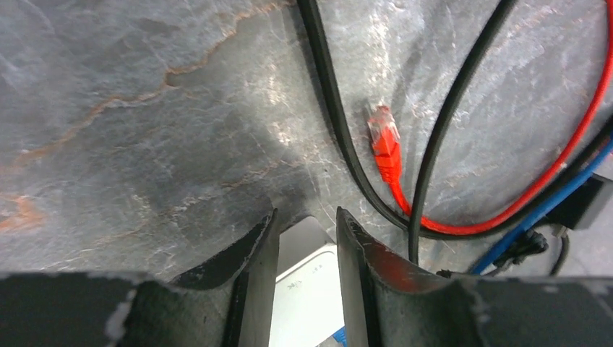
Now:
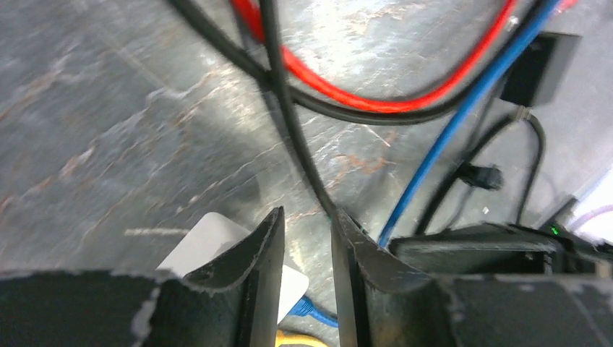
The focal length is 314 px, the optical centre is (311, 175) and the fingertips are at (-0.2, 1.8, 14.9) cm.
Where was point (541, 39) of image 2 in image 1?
[593, 180]
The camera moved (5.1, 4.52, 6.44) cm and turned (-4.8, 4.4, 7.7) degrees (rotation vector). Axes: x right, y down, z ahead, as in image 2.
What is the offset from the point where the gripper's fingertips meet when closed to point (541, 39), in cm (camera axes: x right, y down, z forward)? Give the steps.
Match in image 1: (593, 180)
Lens distortion: small
Without the rotation = (593, 180) rotated by (4.8, -4.4, -7.7) degrees = (551, 120)
Shift in y = 120 − 39 = 81 px
Pixels from centre = 120 − 175 = -55 px
Depth = (focal length × move down − pixels from centre × move ahead) / shift = (314 × 4.52 − (-55) × 6.44) / 81 = (1419.28 − (-354.2)) / 81 = 1773.48 / 81 = 21.9 cm
Right of the camera ≈ 16.3 cm
Down from the camera ≈ -9.6 cm
Offset = (right, down, depth) − fingertips = (16.3, -9.6, 21.9) − (-0.2, 1.8, 14.9) = (16.5, -11.4, 7.0) cm
Between the fingers? no
